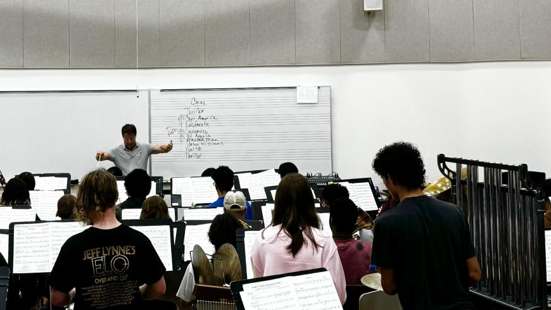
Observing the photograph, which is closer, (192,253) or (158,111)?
(192,253)

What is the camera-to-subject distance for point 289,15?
11.7 m

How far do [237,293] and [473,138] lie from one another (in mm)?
9604

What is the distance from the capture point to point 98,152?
426 inches

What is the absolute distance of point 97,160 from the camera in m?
10.3

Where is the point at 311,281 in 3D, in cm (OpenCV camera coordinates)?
(15, 55, 320)

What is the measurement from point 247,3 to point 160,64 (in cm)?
165

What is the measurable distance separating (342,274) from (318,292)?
2.77 ft

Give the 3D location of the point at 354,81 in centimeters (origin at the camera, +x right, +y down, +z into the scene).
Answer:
(120, -114, 1183)

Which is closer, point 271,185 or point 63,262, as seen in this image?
point 63,262

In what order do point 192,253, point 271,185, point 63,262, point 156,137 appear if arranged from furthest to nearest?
point 156,137
point 271,185
point 192,253
point 63,262

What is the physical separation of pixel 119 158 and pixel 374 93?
4.18 m

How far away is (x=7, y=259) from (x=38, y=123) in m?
6.38

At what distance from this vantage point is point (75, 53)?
11.1 metres

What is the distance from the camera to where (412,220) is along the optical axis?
3.48m

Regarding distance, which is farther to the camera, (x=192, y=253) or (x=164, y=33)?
(x=164, y=33)

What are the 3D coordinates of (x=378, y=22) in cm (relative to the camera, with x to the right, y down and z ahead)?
(155, -205, 1185)

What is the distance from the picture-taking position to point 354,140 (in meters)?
11.8

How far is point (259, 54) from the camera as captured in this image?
38.1 ft

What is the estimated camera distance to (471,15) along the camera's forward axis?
12000mm

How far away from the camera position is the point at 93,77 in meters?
11.2

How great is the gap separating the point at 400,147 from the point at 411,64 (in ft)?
28.0

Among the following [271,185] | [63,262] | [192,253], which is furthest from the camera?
[271,185]
